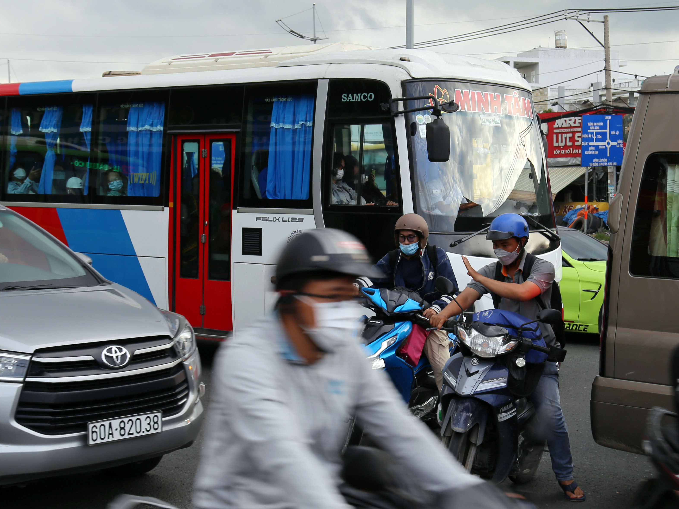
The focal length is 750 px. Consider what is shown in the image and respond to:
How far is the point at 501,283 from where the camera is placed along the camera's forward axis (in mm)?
4547

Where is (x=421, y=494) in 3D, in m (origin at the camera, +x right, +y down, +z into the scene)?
(0.23, 0.66, 2.07)

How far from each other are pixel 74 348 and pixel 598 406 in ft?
9.90

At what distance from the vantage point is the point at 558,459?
4.55 m

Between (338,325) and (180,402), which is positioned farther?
(180,402)

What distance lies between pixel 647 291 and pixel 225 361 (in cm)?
303

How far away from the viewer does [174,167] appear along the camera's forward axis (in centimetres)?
880

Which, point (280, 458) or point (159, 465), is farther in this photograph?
point (159, 465)

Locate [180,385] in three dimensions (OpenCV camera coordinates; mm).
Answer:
(-972, 798, 4592)

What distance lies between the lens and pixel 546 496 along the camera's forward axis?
4.71 m

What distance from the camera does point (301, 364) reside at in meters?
2.08

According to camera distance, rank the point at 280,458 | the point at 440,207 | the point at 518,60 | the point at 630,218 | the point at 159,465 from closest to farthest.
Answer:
1. the point at 280,458
2. the point at 630,218
3. the point at 159,465
4. the point at 440,207
5. the point at 518,60

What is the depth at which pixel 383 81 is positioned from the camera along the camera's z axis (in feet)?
25.1

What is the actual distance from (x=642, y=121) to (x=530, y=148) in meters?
4.03

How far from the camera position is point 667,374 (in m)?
4.20

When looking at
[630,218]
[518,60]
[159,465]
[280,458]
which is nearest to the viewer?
[280,458]

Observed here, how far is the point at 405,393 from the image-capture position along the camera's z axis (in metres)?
5.19

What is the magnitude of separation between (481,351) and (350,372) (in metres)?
2.24

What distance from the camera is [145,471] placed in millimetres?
5024

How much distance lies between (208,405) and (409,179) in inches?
114

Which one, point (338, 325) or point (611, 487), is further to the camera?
point (611, 487)

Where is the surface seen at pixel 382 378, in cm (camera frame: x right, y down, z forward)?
(13, 39, 237)

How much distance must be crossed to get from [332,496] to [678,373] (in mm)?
1592
